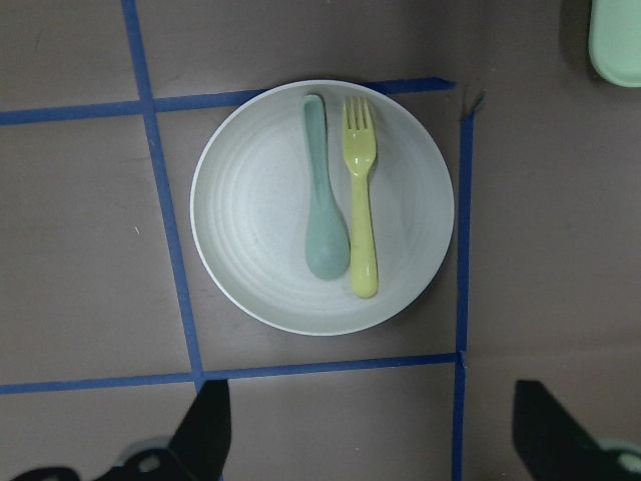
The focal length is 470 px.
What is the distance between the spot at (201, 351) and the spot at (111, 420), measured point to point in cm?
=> It's about 11.9 centimetres.
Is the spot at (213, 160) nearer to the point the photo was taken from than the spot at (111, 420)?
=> Yes
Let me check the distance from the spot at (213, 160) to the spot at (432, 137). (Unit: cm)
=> About 17.0 centimetres apart.
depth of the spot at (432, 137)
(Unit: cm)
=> Approximately 36.8 centimetres.
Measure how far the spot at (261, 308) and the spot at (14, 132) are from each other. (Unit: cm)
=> Close to 23.4 centimetres.
